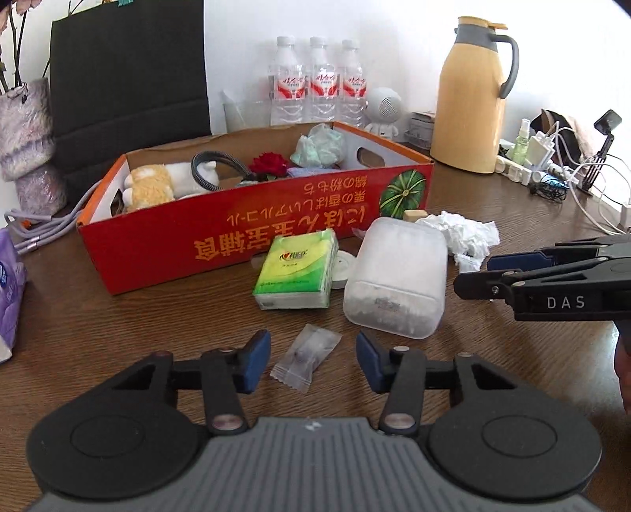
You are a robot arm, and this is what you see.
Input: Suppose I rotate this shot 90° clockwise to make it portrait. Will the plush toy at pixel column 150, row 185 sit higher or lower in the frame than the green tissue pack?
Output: higher
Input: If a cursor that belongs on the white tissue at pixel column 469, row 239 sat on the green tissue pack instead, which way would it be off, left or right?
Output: left
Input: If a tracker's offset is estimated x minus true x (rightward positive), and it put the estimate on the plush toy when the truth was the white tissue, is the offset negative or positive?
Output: negative
